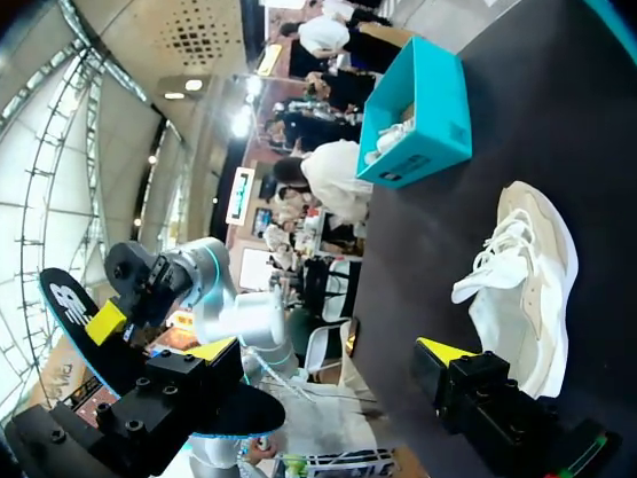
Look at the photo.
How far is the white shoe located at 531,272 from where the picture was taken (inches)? 6.5
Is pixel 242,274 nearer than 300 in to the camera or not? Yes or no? Yes.
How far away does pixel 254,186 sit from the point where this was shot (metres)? 5.858
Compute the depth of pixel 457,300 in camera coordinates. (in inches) 8.1
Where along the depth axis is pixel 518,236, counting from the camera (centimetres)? 19.5
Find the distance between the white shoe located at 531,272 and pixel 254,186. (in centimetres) 612.9
